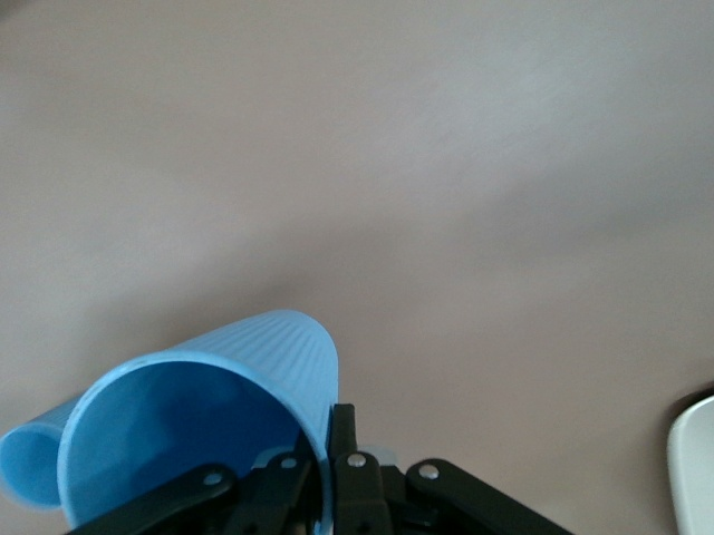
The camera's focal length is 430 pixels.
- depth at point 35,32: 402 millimeters
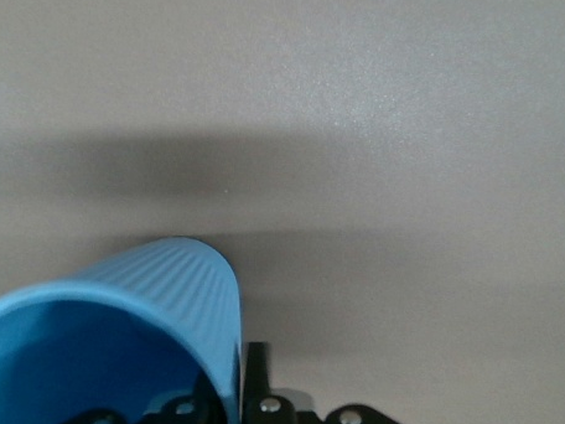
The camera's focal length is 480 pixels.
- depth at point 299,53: 213 millimeters
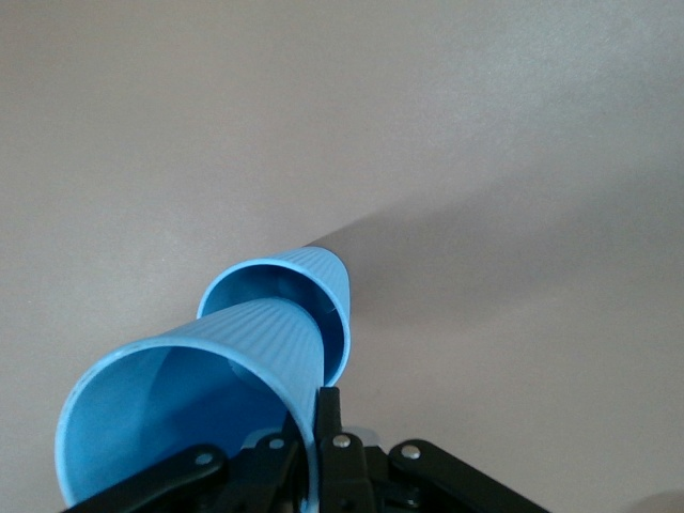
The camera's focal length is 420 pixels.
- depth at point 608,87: 274 millimeters
